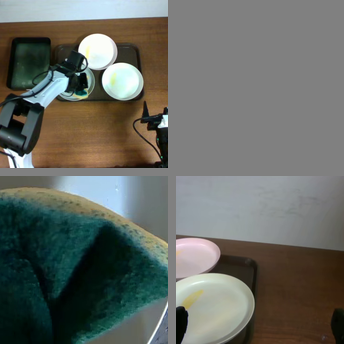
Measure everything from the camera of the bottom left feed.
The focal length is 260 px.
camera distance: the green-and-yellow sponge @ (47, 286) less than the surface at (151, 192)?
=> yes
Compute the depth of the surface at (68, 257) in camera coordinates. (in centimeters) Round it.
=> 8 cm
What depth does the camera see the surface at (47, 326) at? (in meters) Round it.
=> 0.08 m
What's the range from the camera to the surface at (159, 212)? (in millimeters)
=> 135 mm
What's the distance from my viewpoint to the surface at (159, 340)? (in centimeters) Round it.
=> 16 cm
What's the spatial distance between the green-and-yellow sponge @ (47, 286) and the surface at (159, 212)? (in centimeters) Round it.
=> 8 cm
